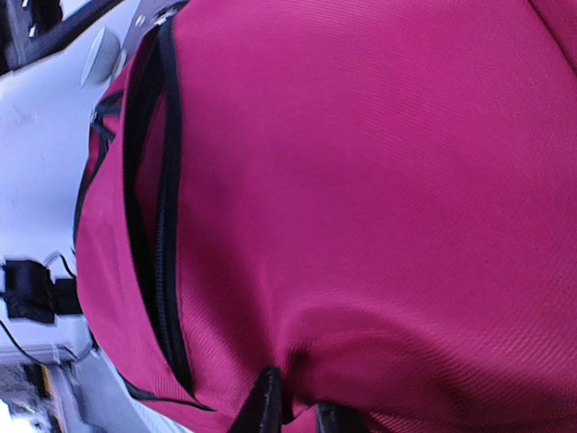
Q1. how far the bag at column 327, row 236 from gripper fingers
(Unit: cm)
A1. 4.9

